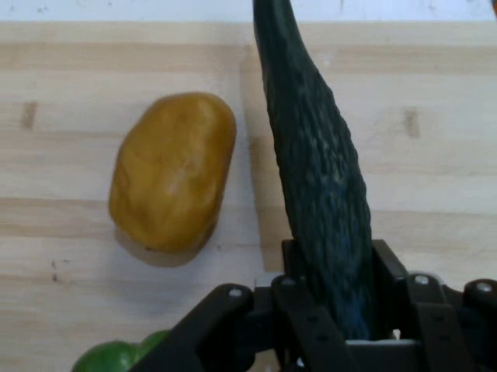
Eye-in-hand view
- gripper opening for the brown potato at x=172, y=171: 2.3 inches
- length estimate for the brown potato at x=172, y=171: 3.4 inches
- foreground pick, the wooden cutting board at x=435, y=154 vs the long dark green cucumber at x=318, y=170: The long dark green cucumber
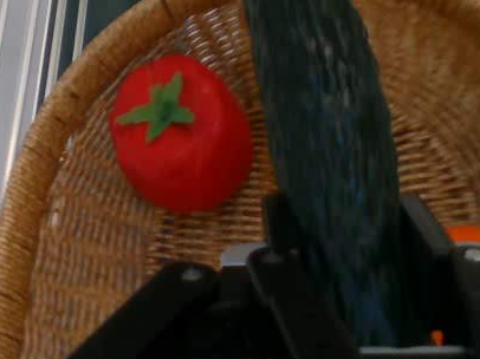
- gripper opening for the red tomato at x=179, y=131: 2.7 inches
